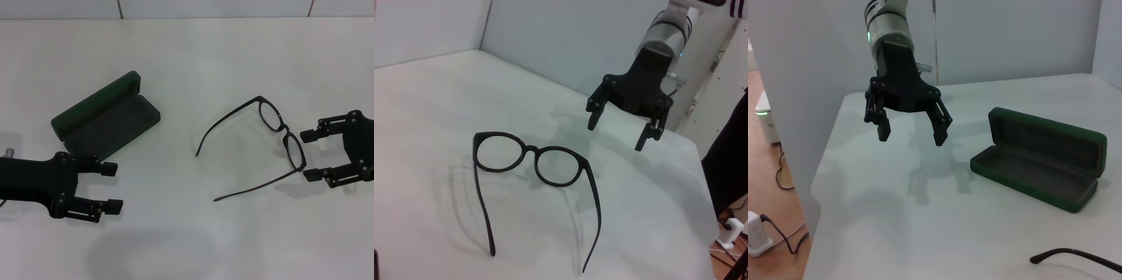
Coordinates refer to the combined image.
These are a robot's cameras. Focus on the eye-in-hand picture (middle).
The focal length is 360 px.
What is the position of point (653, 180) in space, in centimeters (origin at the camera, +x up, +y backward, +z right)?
(-6.3, -58.5, 15.8)

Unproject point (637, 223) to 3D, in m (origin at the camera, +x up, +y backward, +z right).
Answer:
(-0.104, -0.452, 0.101)

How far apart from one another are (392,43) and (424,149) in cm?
26.2

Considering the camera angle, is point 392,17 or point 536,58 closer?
point 392,17

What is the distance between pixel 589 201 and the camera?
0.460m

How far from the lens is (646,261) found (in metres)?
0.391

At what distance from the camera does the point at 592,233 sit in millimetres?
403

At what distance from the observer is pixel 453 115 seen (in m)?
0.546

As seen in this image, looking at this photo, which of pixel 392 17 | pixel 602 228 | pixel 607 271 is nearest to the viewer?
pixel 607 271

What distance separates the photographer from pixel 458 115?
0.551m

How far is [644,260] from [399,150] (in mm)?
304

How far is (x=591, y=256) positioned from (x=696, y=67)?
1.619 meters

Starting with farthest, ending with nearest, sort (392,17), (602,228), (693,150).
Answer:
(693,150), (392,17), (602,228)

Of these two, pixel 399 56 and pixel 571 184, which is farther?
pixel 399 56

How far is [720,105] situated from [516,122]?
1535 mm

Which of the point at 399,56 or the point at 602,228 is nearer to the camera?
the point at 602,228

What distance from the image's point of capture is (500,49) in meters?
0.909

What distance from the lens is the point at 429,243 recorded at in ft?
1.027

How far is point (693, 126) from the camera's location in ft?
6.278

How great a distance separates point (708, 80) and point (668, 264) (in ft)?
5.442

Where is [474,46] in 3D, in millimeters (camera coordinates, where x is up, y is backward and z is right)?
(237, -894, -207)

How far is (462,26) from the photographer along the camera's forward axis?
0.794m

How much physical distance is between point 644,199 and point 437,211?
11.57 inches
